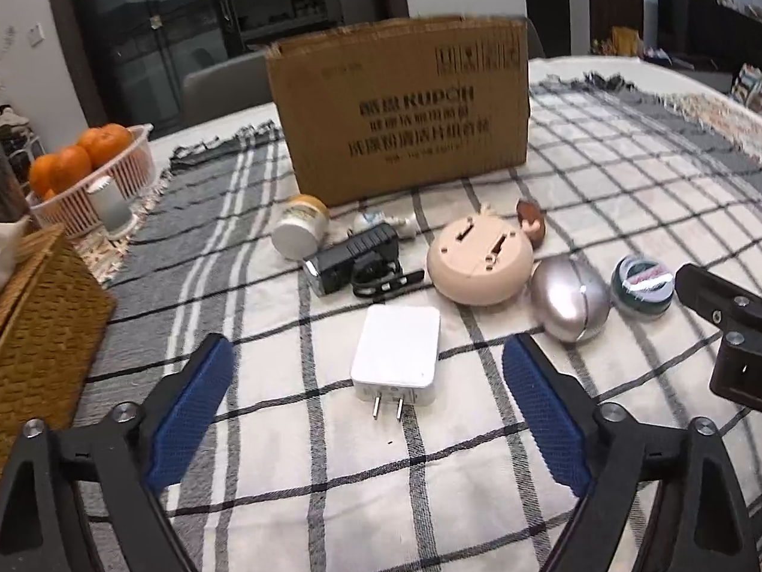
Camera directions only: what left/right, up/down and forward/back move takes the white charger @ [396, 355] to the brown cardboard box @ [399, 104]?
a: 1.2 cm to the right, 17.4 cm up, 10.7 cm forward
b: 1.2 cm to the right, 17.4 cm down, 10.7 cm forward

a: 1.2 cm to the right, 17.4 cm up, 10.7 cm forward

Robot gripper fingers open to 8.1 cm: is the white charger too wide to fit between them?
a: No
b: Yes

a: No

